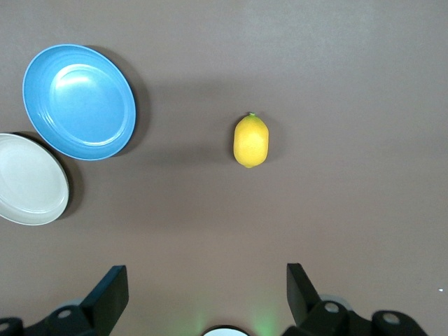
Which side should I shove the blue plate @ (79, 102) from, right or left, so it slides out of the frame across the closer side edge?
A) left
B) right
B) right
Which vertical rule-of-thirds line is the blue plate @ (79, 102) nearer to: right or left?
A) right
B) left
B) left
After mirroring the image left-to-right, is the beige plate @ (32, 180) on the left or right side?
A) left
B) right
B) right
